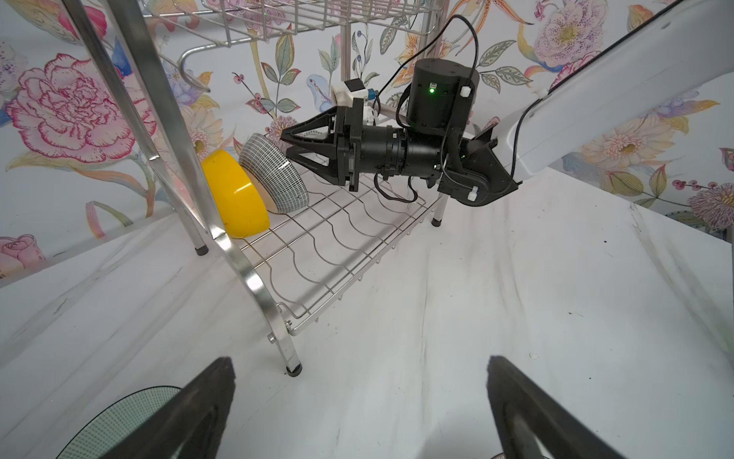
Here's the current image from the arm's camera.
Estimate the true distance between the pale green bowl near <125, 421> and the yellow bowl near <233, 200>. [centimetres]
20.2 cm
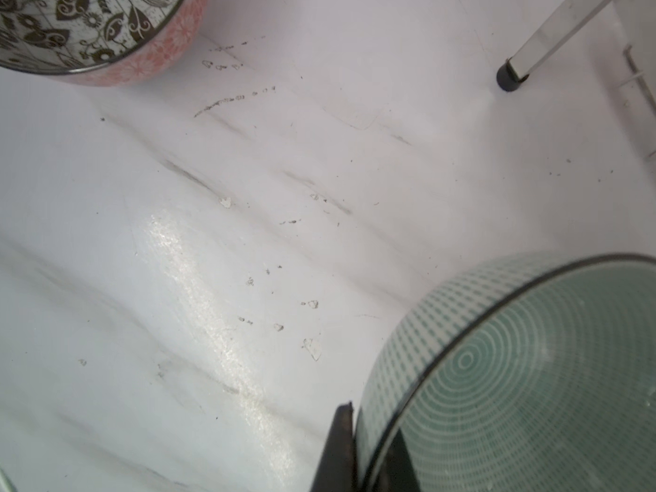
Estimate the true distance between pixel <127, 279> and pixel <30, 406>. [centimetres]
8.4 cm
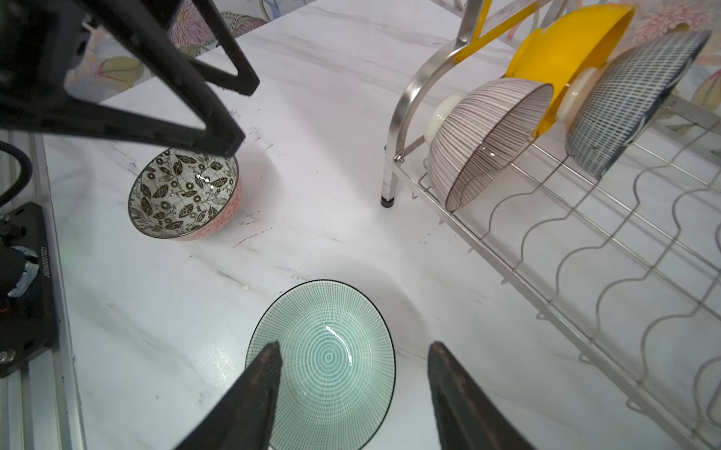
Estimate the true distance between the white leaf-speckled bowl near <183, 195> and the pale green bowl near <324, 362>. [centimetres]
25.0 cm
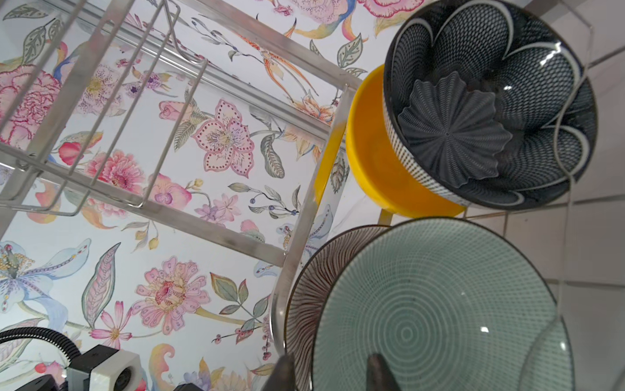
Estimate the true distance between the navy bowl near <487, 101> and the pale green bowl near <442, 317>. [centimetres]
13.3 cm
